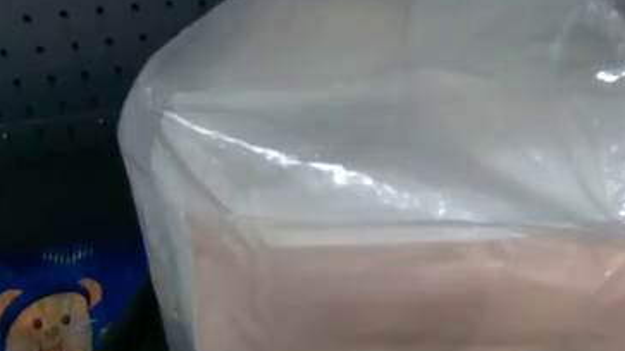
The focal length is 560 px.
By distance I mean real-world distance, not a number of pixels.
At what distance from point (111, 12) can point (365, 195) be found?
434 millimetres

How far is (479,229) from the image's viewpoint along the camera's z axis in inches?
2.47

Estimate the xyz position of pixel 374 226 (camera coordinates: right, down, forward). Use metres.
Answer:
(0.007, 0.006, 0.063)

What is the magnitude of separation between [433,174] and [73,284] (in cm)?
33.4

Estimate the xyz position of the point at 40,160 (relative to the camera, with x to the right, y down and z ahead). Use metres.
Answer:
(-0.235, -0.011, 0.516)

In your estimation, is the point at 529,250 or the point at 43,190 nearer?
the point at 529,250

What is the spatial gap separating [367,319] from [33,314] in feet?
1.072

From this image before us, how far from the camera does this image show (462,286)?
64mm

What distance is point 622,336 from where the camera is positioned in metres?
0.068

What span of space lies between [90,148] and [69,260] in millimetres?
178

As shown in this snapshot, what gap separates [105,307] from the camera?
13.39 inches

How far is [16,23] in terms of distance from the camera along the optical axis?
441 millimetres

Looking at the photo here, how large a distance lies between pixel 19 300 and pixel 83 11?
0.220 meters

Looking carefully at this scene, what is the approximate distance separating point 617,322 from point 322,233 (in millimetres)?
39

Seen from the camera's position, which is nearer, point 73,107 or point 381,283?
point 381,283

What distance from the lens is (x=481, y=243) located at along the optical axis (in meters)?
0.062

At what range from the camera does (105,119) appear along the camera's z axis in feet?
1.665

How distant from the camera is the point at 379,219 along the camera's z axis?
6.4 cm

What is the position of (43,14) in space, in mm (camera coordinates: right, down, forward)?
(-195, -116, 442)

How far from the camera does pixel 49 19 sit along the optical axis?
0.444 metres
